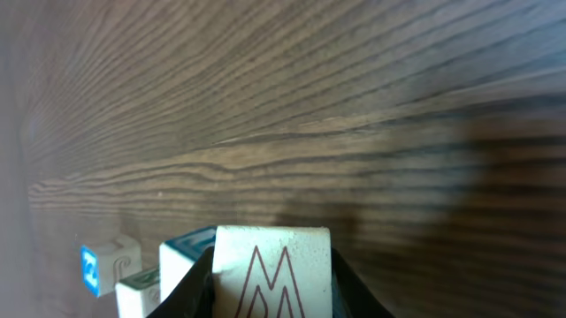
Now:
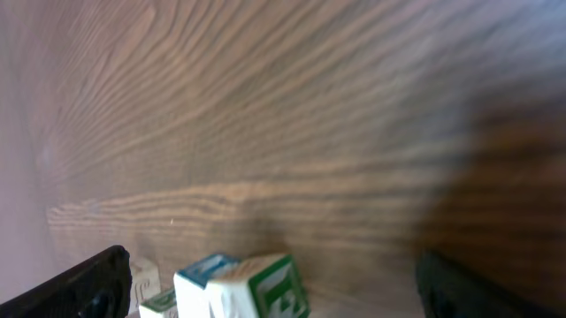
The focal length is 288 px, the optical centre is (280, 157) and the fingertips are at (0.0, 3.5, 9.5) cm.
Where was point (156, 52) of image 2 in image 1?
[158, 5]
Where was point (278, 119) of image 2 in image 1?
[290, 71]
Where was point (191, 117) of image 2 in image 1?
[191, 76]
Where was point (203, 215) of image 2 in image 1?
[196, 185]
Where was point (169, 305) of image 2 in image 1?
[150, 283]
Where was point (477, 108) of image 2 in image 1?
out of view
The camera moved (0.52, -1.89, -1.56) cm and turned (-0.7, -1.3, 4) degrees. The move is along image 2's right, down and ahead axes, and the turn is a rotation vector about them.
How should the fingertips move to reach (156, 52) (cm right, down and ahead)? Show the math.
Match in image 1: (158, 5)
Lens distortion: small
Corrected for the turn = (158, 5) rotated by (0.7, 1.3, -4) degrees = (155, 11)
Disparity in y = 11 - 52 = -41 px
Pixels from centre = 11 - 157 = -146 px
Depth = (focal length · move down - pixels from centre · move ahead) / disparity = (288 · (-1.89) - (-146) · (-1.56)) / (-41) = (-544.32 - 227.76) / (-41) = -772.08 / (-41) = 18.8 cm
Right of the camera = (x - centre x) · depth / focal length = (156 - 280) · 18.8 / 288 = -8.1 cm
Down from the camera = (y - centre y) · depth / focal length = (52 - 157) · 18.8 / 288 = -6.9 cm
From the fingertips = (right, down, depth) - fingertips = (-8.1, -6.9, 18.8) - (0.0, 3.5, 9.5) = (-8.1, -10.4, 9.3) cm
Between the fingers? no
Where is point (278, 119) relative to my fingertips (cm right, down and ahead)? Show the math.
Match in image 1: (290, 71)
Lens distortion: small
Corrected for the turn = (290, 71) rotated by (0.7, 1.3, -4) degrees = (290, 66)
Disparity in y = 66 - 119 = -53 px
Pixels from centre = 66 - 157 = -91 px
Depth = (focal length · move down - pixels from centre · move ahead) / disparity = (288 · (-1.89) - (-91) · (-1.56)) / (-53) = (-544.32 - 141.96) / (-53) = -686.28 / (-53) = 12.9 cm
Right of the camera = (x - centre x) · depth / focal length = (278 - 280) · 12.9 / 288 = -0.1 cm
Down from the camera = (y - centre y) · depth / focal length = (119 - 157) · 12.9 / 288 = -1.7 cm
From the fingertips = (right, down, depth) - fingertips = (-0.1, -1.7, 12.9) - (0.0, 3.5, 9.5) = (-0.1, -5.2, 3.4) cm
Between the fingers? no
